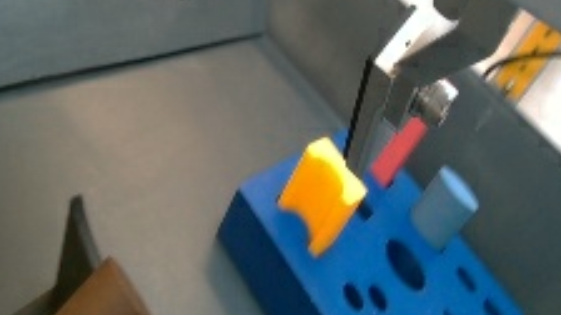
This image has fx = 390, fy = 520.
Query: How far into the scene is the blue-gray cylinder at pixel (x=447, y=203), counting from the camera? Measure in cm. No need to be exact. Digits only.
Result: 38
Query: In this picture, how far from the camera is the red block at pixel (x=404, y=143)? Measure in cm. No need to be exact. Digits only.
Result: 40
